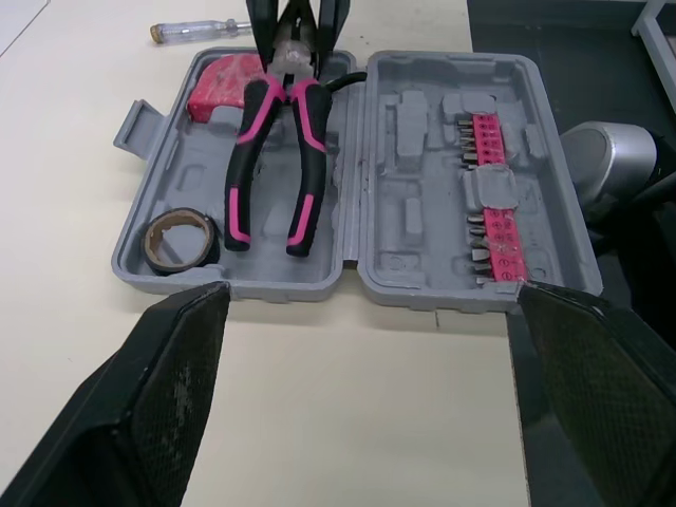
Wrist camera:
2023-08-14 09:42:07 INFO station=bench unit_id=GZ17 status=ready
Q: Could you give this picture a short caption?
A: Gripper holding pliers over an open toolkit
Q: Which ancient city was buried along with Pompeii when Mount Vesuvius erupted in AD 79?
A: Herculaneum was also buried by the eruption of Mount Vesuvius.
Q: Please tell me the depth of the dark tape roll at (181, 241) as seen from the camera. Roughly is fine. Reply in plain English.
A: Measured from the camera, the dark tape roll at (181, 241) is 227 millimetres away.
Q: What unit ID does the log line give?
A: GZ17
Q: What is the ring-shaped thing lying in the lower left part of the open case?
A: A roll of black tape
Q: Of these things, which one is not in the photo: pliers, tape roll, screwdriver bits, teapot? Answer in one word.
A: Teapot
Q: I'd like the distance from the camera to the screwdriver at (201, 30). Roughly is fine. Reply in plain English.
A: As far as I can tell, the screwdriver at (201, 30) is 351 millimetres from the camera.
